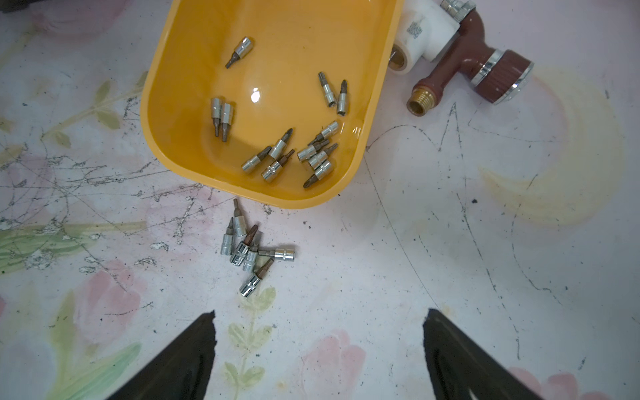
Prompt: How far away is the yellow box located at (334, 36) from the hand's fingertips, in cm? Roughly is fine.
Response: 24 cm

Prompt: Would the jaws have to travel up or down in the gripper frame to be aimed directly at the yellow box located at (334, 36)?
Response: up

